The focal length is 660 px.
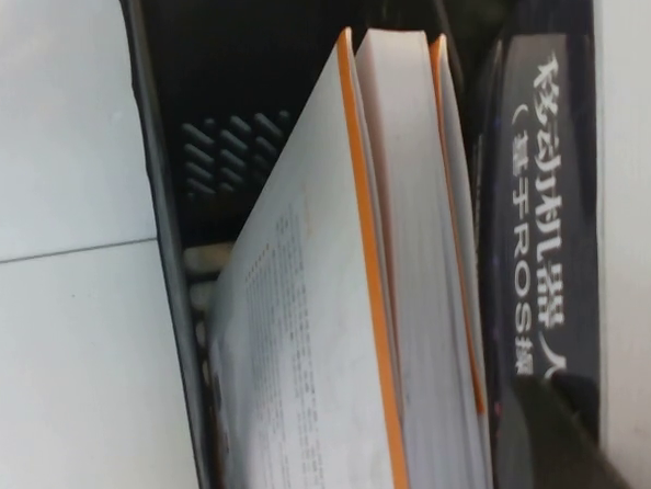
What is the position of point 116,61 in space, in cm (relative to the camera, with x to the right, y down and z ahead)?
(-15.3, -13.4, 49.5)

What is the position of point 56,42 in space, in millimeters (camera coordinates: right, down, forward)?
(-194, -146, 489)

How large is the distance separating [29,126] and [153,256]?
0.125 meters

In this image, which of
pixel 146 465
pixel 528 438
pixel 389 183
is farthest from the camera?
pixel 146 465

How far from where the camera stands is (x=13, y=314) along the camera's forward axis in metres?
0.416

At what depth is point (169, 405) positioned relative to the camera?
0.416 meters

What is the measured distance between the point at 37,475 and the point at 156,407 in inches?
2.93

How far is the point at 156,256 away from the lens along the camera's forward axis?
1.474 ft

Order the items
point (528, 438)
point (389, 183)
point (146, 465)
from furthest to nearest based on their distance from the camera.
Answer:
1. point (146, 465)
2. point (389, 183)
3. point (528, 438)

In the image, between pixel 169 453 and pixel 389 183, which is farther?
pixel 169 453

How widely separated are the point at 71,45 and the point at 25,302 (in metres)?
0.194

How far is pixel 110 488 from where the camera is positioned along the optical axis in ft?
1.283

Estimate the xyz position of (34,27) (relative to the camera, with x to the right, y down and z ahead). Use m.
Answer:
(-0.210, -0.157, 0.490)

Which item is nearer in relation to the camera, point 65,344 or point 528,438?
point 528,438

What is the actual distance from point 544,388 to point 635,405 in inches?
0.55

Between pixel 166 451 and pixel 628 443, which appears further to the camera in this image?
pixel 166 451

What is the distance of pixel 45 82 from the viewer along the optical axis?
476 mm

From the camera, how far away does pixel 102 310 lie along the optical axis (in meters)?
0.428

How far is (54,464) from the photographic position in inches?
15.35

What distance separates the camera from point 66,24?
0.496 meters

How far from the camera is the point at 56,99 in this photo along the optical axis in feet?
1.553

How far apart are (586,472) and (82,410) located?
37.8cm

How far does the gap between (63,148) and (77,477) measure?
0.713 feet
